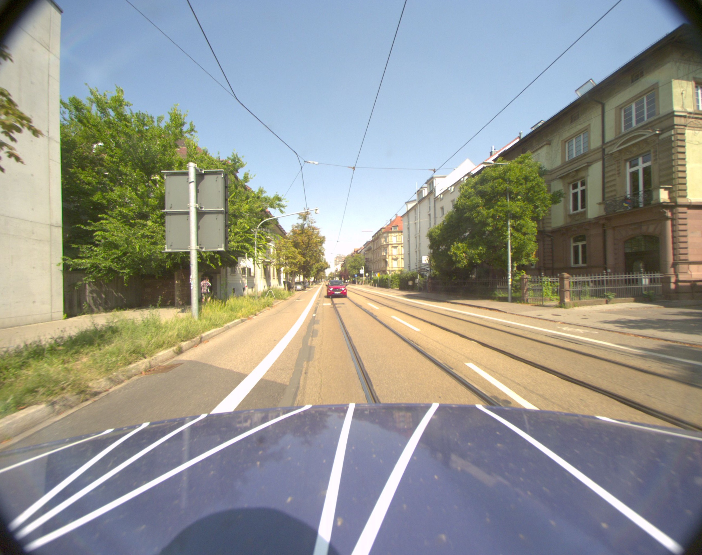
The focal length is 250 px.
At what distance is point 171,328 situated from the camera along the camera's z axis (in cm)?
700

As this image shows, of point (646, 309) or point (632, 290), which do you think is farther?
point (632, 290)

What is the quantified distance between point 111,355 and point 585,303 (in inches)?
817

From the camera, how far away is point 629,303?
40.1 ft

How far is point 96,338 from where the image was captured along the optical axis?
532cm

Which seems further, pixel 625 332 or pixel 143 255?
pixel 143 255

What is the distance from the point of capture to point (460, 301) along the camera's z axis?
19368 millimetres

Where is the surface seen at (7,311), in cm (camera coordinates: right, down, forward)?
(-1107, 99, 791)

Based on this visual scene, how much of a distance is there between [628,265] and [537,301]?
5.73m

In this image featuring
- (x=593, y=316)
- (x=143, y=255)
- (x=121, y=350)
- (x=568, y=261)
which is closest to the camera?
(x=121, y=350)

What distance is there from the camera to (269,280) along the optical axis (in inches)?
1510

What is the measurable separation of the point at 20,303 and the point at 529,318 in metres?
19.8

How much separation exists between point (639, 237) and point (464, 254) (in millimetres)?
8969

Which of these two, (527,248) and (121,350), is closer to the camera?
(121,350)

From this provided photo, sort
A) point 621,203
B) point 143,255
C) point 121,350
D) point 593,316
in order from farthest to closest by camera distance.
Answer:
point 621,203 → point 143,255 → point 593,316 → point 121,350

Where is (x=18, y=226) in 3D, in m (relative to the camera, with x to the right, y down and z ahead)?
(-11.15, -1.80, 8.22)

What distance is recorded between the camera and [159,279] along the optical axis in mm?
14625

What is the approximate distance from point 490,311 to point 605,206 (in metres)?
9.90

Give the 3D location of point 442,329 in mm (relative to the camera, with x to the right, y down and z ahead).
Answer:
(3155, 1717, 8610)

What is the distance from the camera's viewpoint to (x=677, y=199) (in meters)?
12.2

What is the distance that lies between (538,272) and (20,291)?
2802cm

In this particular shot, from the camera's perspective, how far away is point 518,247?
15347 mm

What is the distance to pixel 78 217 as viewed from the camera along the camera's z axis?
43.8 ft
